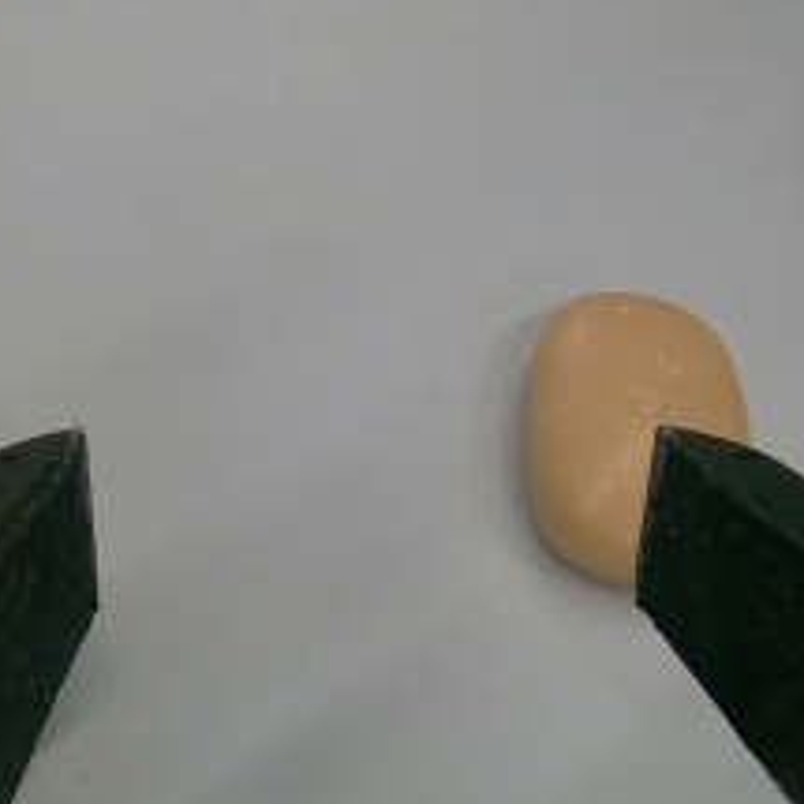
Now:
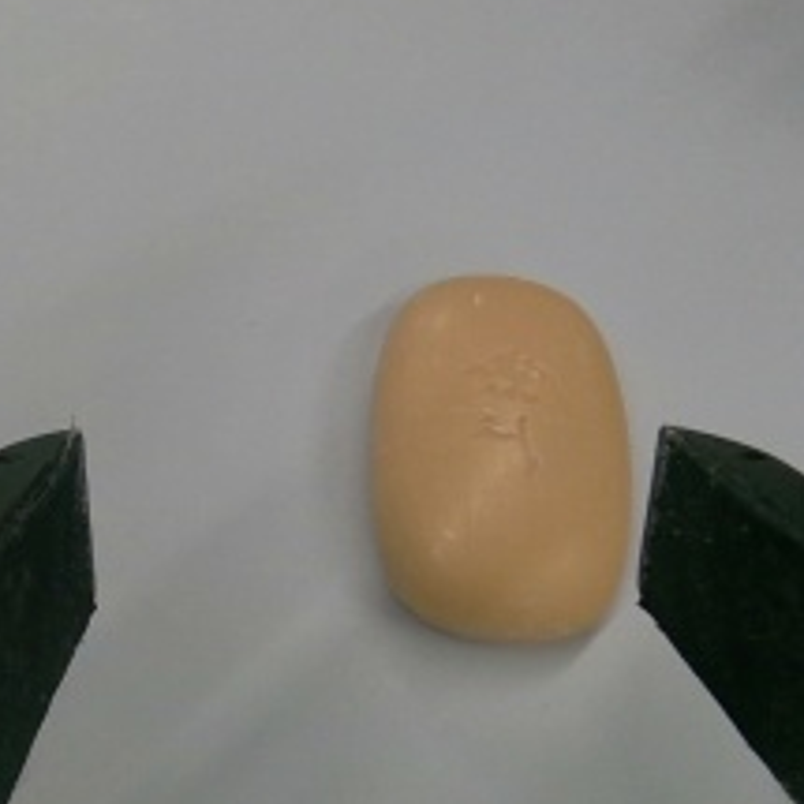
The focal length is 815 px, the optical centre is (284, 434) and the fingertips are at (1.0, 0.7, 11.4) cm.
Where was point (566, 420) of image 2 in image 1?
[699, 409]
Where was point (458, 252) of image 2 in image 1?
[594, 279]
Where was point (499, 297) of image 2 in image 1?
[642, 309]
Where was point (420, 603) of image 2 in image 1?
[571, 549]
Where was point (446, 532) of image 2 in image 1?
[599, 488]
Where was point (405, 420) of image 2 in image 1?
[564, 397]
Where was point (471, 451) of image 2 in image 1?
[621, 424]
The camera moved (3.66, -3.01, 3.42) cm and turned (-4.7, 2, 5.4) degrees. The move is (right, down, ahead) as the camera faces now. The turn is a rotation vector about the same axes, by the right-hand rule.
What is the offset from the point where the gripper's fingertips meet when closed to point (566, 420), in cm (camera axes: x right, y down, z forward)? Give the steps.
Match in image 1: (699, 409)
Lens distortion: small
Corrected for the turn = (699, 409) rotated by (4.7, -2, -5.4) degrees = (660, 305)
Shift in y = 305 - 420 = -115 px
Pixels from centre = 305 - 434 = -129 px
Depth = (focal length * move down - pixels from centre * move ahead) / shift = (815 * (-3.01) - (-129) * 3.42) / (-115) = (-2453.15 - (-441.18)) / (-115) = -2011.97 / (-115) = 17.5 cm
Right of the camera = (x - centre x) * depth / focal length = (566 - 284) * 17.5 / 815 = 6.1 cm
Down from the camera = (y - centre y) * depth / focal length = (420 - 434) * 17.5 / 815 = -0.3 cm
From the fingertips = (right, down, depth) - fingertips = (6.1, -0.3, 17.5) - (1.0, 0.7, 11.4) = (5.1, -1.0, 6.1) cm
Between the fingers? no
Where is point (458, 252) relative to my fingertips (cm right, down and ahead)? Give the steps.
Match in image 1: (594, 279)
Lens distortion: small
Corrected for the turn = (594, 279) rotated by (4.7, -2, -5.4) degrees = (549, 183)
Shift in x = 549 - 458 = 91 px
Pixels from centre = 549 - 284 = 265 px
Depth = (focal length * move right - pixels from centre * move ahead) / shift = (815 * 3.66 - 265 * 3.42) / 91 = (2982.9 - 906.3) / 91 = 2076.6 / 91 = 22.8 cm
Right of the camera = (x - centre x) * depth / focal length = (458 - 284) * 22.8 / 815 = 4.9 cm
Down from the camera = (y - centre y) * depth / focal length = (252 - 434) * 22.8 / 815 = -5.1 cm
From the fingertips = (right, down, depth) - fingertips = (4.9, -5.1, 22.8) - (1.0, 0.7, 11.4) = (3.9, -5.8, 11.4) cm
Between the fingers? no
